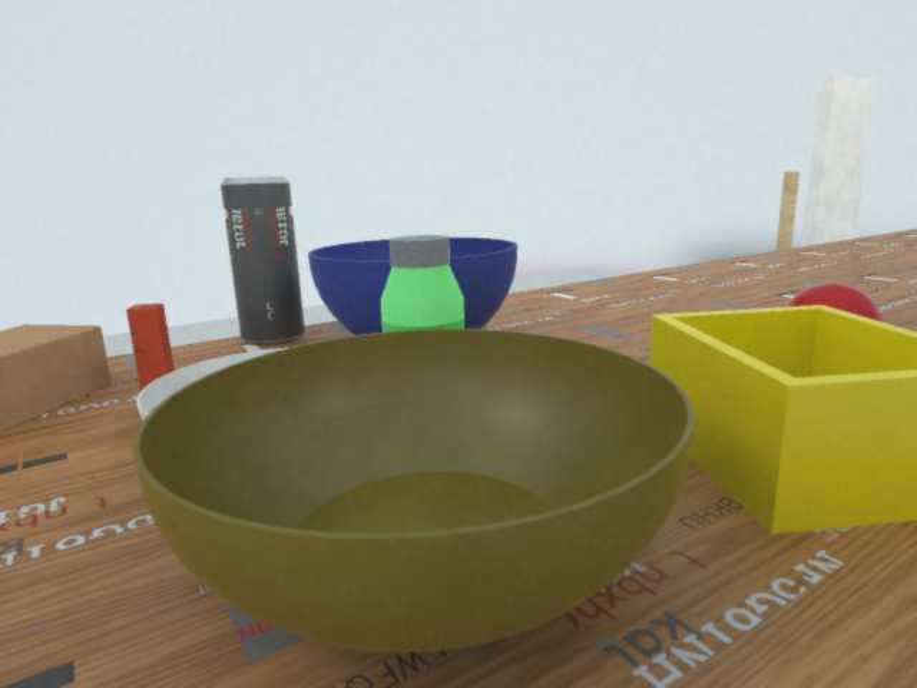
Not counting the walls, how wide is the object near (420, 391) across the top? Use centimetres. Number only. 17
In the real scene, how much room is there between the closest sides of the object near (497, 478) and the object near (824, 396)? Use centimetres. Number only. 4
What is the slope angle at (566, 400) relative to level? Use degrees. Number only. 65
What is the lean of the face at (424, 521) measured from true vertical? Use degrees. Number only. 90
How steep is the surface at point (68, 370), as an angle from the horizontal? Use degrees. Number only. 90
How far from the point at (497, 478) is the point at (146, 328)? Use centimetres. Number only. 23
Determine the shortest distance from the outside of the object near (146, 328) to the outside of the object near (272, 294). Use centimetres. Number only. 11
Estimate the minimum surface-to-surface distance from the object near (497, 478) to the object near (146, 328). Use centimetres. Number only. 14
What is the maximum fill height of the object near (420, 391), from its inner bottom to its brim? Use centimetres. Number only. 6
